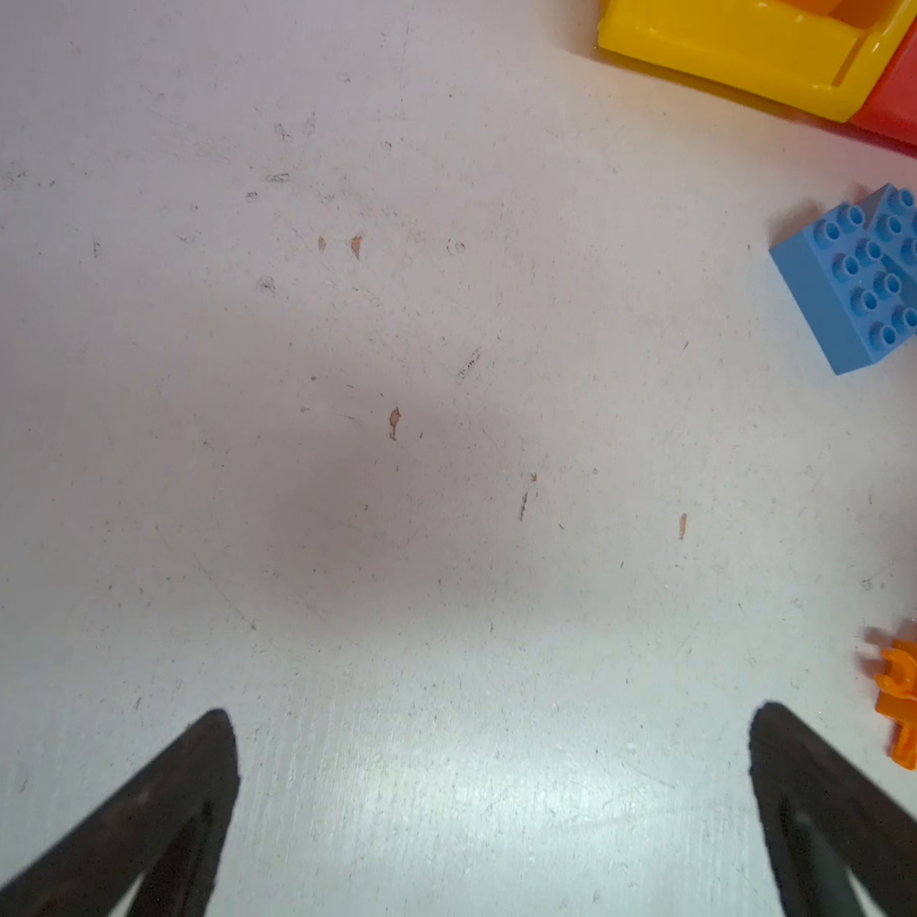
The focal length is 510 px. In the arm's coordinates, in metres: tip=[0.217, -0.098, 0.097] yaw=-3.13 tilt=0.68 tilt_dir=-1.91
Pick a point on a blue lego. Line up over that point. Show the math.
Blue lego: at (829, 259)
Going straight down, the gripper lands at: (414, 648)
Offset right in the picture ≈ 0.173 m
Offset up in the picture ≈ 0.147 m
Picture right, in the arm's axes = (cos(yaw), sin(yaw)) = (cos(-3.13), sin(-3.13)) = (-1.000, -0.012)
Picture up, in the arm's axes = (-sin(yaw), cos(yaw)) = (0.012, -1.000)
Move = offset right · picture right + offset up · picture up = 0.173 · (-1.000, -0.012) + 0.147 · (0.012, -1.000) = (-0.171, -0.149) m
Target = tip + move = (0.217, -0.098) + (-0.171, -0.149) = (0.046, -0.247) m
Length of the move = √((-0.171)² + (-0.149)²) = 0.227 m
Lined up before moving (within 0.02 m)? 0.227 ≥ 0.02, so no
